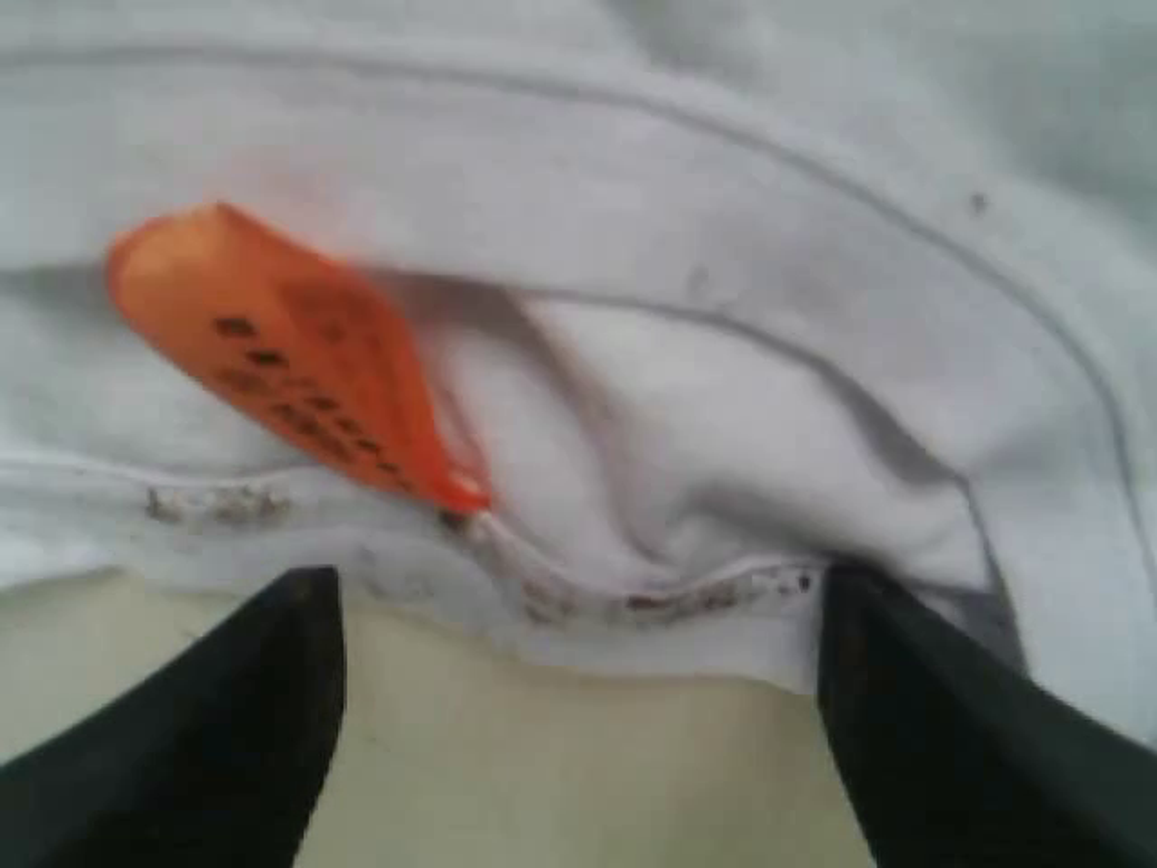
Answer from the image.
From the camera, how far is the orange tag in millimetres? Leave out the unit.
67
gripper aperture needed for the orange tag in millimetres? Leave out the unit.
15
